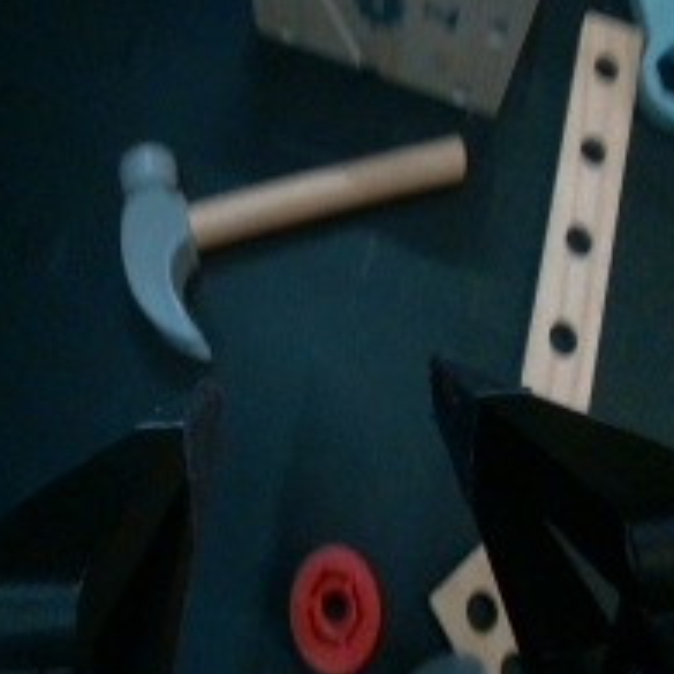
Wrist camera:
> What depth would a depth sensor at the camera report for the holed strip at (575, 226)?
About 20 cm from the camera.
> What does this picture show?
A dark gripper is held open over a dark surface with a toy hammer, wooden pieces with holes and a red ring-shaped part on it.
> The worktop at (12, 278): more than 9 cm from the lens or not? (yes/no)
yes
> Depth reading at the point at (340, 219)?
The camera is 20 cm from the point at (340, 219).
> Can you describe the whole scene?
Several toy building parts are spread out on a dark surface, including a hammer with a grey head and a wooden handle, a long wooden strip with holes and a round red piece with a hole in it. Part of a wooden object with dark markings shows at the top edge. Two black gripper fingers reach in from the bottom of the view.
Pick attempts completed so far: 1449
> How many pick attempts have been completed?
1449 pick attempts
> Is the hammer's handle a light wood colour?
Yes, it is.
